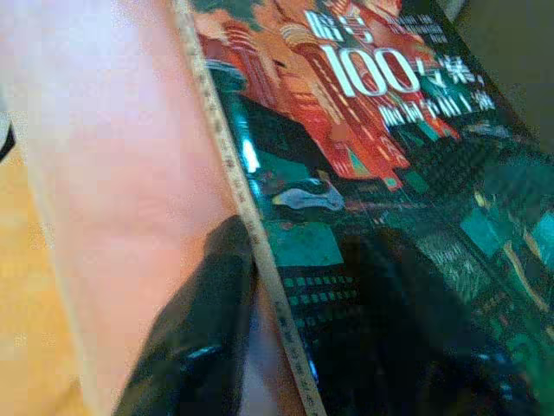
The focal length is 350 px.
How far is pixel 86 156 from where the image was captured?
0.366 ft

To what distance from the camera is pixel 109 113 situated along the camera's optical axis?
11.7 cm

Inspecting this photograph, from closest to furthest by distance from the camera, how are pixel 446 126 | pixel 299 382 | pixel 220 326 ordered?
pixel 220 326 → pixel 299 382 → pixel 446 126

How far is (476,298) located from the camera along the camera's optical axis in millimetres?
107

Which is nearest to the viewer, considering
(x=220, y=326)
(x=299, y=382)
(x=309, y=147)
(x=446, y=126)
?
(x=220, y=326)

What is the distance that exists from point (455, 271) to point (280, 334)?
2.31 inches

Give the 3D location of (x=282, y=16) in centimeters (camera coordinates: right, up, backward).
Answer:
(0.1, 7.2, -13.1)

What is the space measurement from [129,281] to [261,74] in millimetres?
76

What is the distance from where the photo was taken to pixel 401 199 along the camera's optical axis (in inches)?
4.47

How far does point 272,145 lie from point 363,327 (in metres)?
0.055

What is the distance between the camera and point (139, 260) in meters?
0.105

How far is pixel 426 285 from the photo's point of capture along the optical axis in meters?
0.067

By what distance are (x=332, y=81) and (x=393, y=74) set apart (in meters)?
0.035

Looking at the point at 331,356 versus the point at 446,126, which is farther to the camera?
the point at 446,126

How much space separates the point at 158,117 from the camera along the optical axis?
4.45 inches

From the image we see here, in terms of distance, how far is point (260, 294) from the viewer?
9.5 centimetres

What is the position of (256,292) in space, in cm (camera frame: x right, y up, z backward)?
(-0.6, -2.1, -9.0)

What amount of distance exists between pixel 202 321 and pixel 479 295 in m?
0.087

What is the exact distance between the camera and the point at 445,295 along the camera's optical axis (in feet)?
0.215

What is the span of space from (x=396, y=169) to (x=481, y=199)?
0.037 meters

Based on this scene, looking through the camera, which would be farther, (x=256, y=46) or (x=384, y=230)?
(x=256, y=46)

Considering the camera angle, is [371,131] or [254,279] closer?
[254,279]

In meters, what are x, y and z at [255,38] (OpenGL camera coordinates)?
(-0.008, 0.057, -0.119)
